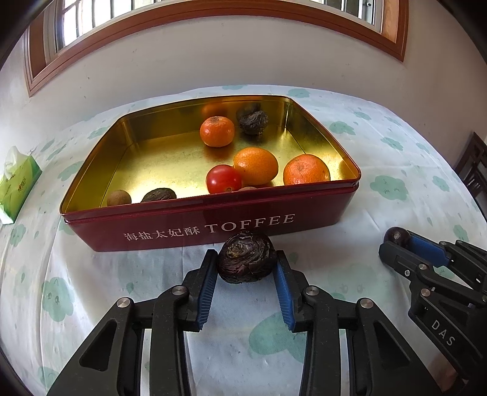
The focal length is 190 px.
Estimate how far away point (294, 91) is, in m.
0.385
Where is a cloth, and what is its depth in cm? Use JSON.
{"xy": [380, 152], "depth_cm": 23.6}
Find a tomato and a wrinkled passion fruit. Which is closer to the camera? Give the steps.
Tomato: pixel (224, 179), depth: about 14.4 cm
Wrinkled passion fruit: pixel (247, 257), depth: about 10.5 cm
Comparison: 10.5 < 14.4
Closer: wrinkled passion fruit
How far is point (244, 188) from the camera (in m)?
0.158
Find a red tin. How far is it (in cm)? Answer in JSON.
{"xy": [213, 225], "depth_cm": 11.8}
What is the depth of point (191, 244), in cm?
13.3
